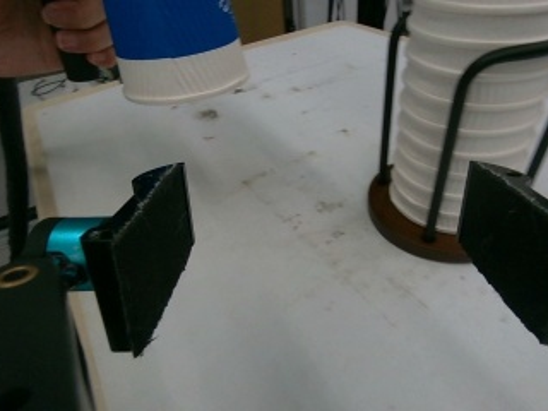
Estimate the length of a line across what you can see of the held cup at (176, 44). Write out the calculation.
Real span ≈ 6.5 cm
Edge pixels: (117, 56), (236, 32)
Apparent span = √((236 - 117)² + (56 - 32)²) = 121 px
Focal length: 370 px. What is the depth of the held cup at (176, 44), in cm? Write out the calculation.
Depth = focal length × real span / apparent span = 370 × 6.5 / 121 = 19.9 cm
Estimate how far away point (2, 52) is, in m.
0.262
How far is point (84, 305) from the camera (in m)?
0.227
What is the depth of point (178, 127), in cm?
39.8
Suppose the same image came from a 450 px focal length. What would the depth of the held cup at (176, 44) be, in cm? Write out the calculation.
Depth = focal length × real span / apparent span = 450 × 6.5 / 121 = 24.2 cm
